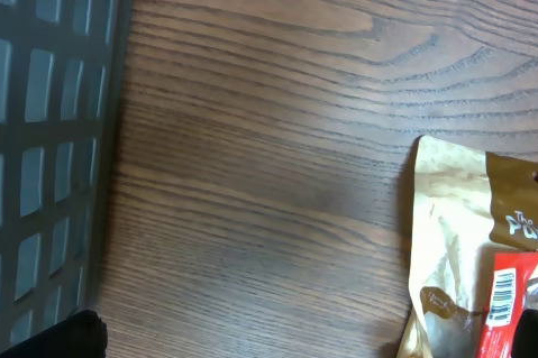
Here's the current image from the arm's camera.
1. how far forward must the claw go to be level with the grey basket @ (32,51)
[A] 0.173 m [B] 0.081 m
[B] 0.081 m
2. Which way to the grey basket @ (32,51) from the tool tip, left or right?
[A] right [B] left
[B] left
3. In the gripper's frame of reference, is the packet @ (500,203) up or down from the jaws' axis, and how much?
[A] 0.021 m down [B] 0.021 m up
[A] 0.021 m down
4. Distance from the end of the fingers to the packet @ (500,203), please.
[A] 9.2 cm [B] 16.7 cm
[B] 16.7 cm
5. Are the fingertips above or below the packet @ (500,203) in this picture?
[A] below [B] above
[A] below
